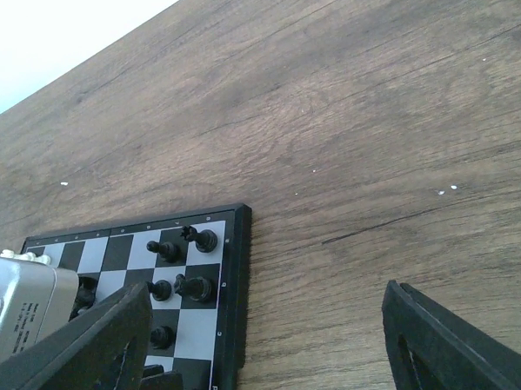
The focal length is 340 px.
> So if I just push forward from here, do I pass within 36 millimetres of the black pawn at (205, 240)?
Nope.
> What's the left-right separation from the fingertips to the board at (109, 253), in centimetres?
Left 14.1 centimetres.
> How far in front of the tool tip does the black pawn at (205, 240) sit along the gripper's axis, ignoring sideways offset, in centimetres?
13.6 centimetres.
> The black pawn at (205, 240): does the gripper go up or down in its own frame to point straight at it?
Down.
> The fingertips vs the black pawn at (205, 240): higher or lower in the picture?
Lower.
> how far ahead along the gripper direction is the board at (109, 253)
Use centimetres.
17.7 centimetres.
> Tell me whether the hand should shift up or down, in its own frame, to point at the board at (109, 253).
Down.
